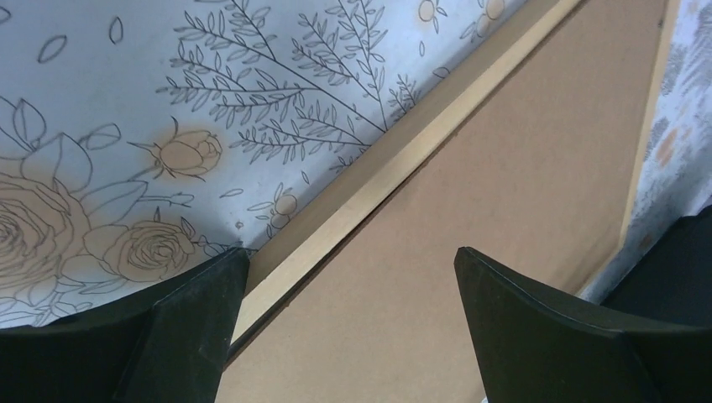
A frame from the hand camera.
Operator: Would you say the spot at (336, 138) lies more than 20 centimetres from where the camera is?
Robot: No.
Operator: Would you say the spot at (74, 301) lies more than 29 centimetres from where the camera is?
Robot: No.
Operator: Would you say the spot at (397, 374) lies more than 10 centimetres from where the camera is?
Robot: Yes.
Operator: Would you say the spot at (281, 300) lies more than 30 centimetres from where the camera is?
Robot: No.
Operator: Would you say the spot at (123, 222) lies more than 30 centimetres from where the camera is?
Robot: No.
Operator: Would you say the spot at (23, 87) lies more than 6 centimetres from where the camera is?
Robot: Yes.
